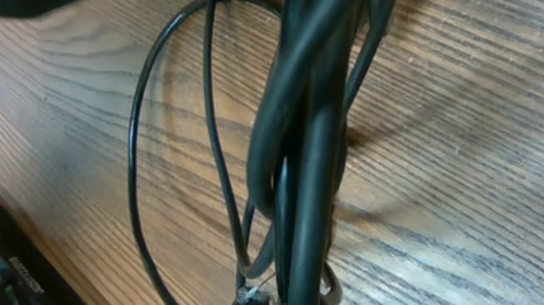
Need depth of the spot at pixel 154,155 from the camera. Estimated at 28.7 centimeters.
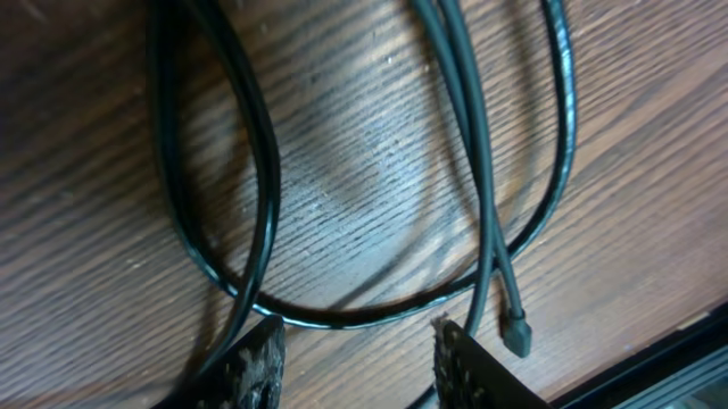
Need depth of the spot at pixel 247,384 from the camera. Estimated at 6.7 centimeters.
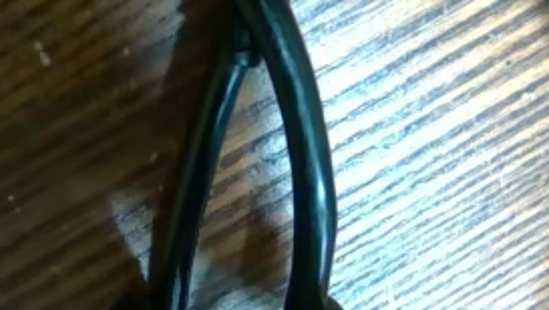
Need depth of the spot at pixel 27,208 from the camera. Estimated at 8.3 centimeters.
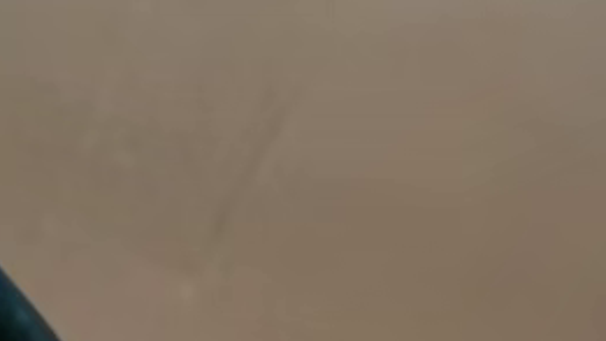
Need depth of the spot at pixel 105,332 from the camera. Estimated at 65.7 centimeters.
